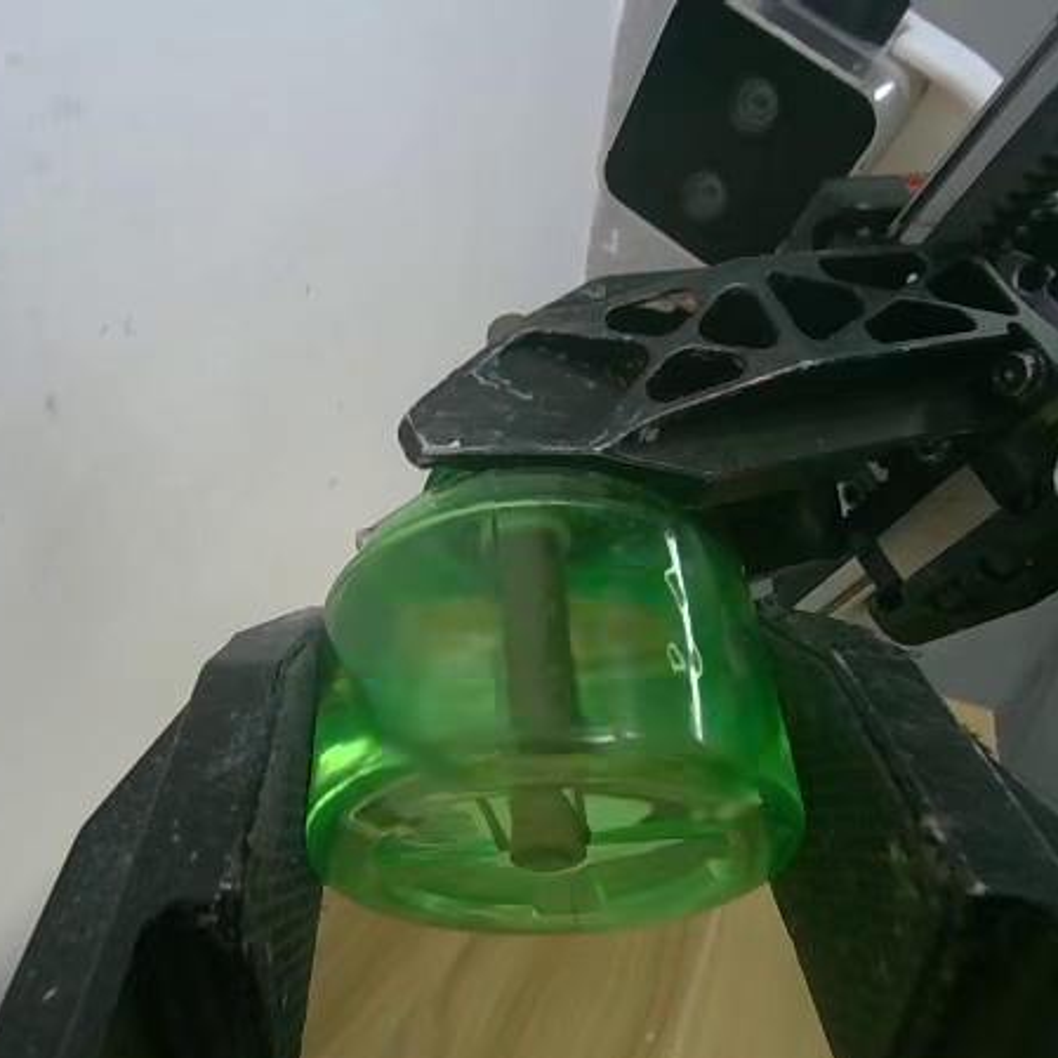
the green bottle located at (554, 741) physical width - 3.9 centimetres
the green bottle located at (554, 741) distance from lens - 6.9 centimetres
